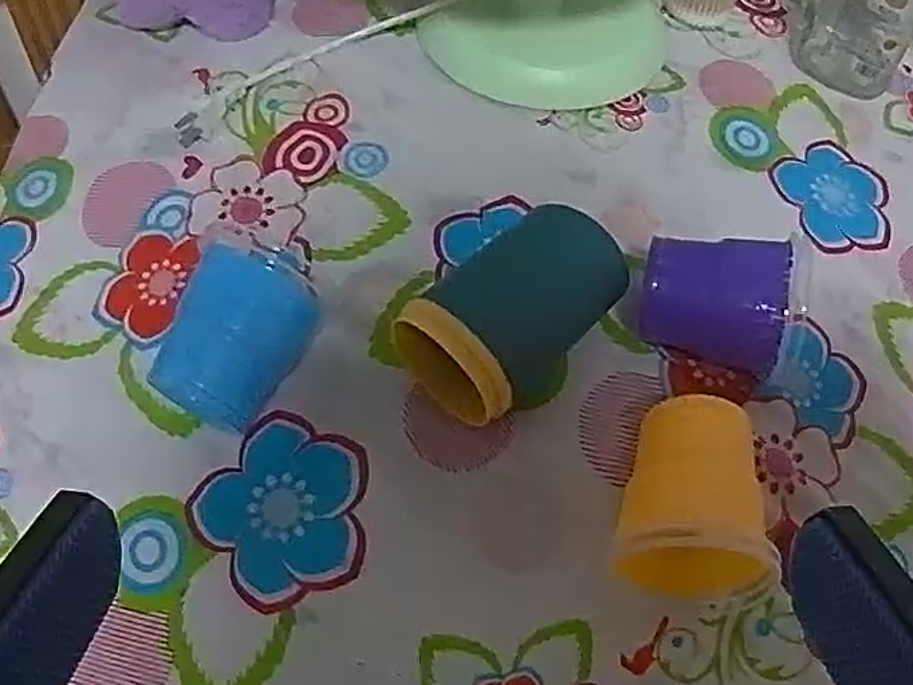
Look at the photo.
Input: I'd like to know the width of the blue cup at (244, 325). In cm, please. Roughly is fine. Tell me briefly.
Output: Best guess: 6 cm.
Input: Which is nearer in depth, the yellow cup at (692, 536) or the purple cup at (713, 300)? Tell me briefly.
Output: The yellow cup is closer to the camera.
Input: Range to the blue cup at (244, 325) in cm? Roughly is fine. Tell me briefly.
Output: Approximately 37 cm.
